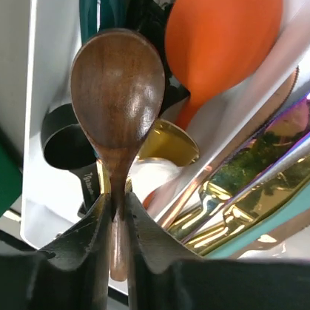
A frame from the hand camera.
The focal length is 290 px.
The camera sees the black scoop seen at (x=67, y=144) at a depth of 150 millimetres.
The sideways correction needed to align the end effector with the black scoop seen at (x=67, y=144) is 26 millimetres left.
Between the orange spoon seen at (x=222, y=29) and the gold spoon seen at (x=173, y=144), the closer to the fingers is the gold spoon.
